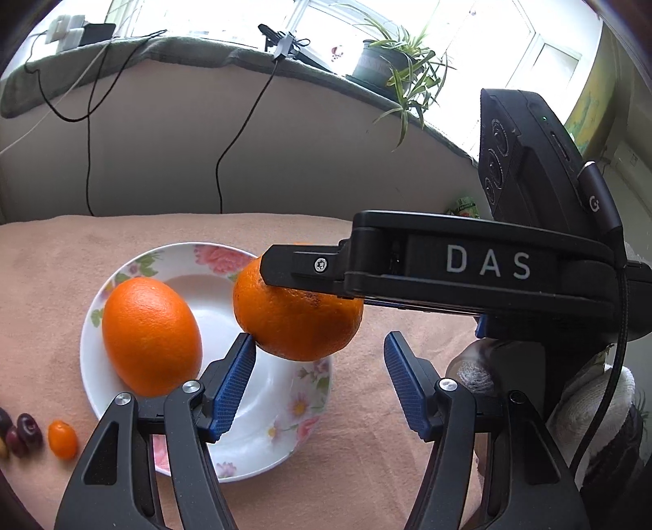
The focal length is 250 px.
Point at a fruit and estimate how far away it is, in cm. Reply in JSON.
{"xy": [293, 324], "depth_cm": 10.9}
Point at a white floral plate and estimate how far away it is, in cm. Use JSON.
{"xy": [286, 394], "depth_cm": 15.9}
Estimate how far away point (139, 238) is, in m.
0.204
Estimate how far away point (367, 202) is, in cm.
56.3
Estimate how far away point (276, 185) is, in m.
0.427
